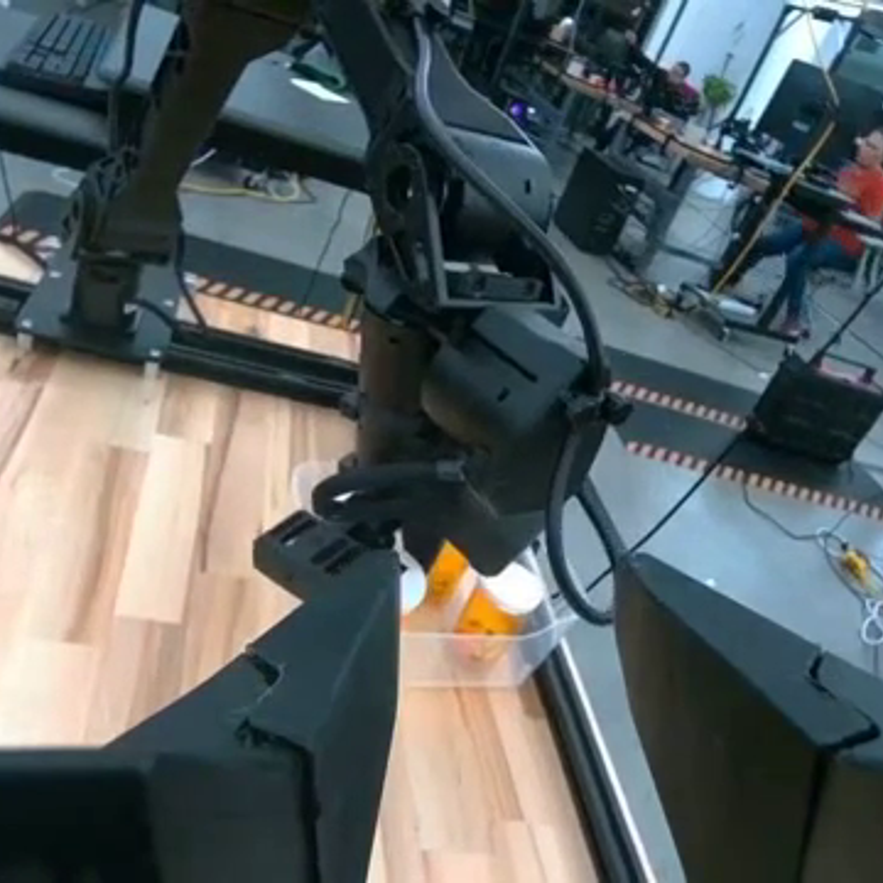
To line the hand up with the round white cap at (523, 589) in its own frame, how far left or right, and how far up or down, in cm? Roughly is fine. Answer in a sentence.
You'd move 4 centimeters to the right and 23 centimeters down.
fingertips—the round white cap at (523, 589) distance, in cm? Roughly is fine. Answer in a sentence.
Distance is 45 centimeters.
